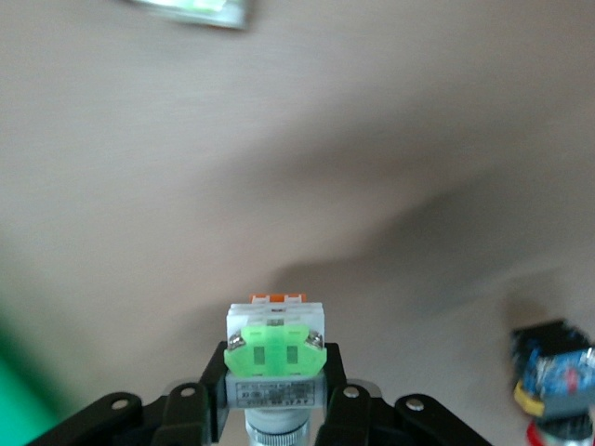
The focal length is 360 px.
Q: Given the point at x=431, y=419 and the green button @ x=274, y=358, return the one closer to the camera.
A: the point at x=431, y=419
